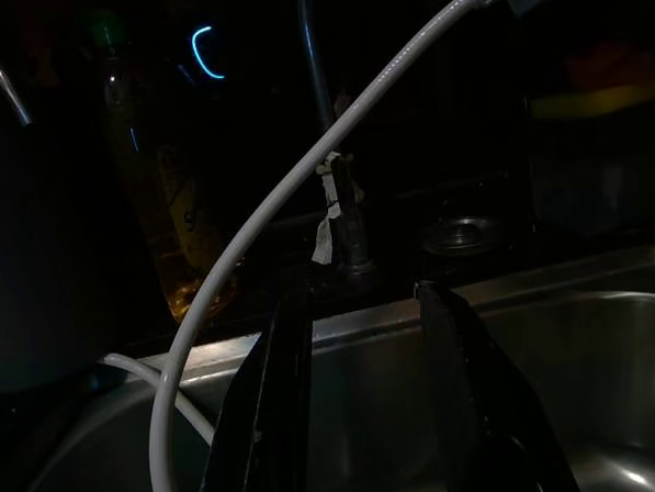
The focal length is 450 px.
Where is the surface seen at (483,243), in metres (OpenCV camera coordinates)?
(0.142, -0.003, 0.404)

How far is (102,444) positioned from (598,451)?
40.9 centimetres

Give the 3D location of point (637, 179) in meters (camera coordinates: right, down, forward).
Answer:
(0.264, -0.057, 0.374)

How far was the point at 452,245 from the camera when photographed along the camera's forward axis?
0.408m

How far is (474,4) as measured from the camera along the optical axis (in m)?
0.246

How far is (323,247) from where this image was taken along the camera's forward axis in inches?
15.56

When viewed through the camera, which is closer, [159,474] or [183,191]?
[159,474]

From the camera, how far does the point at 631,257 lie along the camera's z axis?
0.361 m

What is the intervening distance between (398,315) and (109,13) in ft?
1.092

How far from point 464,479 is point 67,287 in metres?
0.389

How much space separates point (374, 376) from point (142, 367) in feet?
0.612

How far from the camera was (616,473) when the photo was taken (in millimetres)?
375

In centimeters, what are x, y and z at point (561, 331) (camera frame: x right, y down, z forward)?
(18.1, 6.6, 34.4)

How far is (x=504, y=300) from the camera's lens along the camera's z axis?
0.345 meters

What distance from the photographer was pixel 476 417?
0.220ft

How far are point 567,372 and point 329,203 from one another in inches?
9.25

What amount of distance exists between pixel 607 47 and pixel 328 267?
297 millimetres

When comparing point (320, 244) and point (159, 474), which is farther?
point (320, 244)

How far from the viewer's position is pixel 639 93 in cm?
35.4

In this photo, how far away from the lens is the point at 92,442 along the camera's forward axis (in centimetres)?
34.9
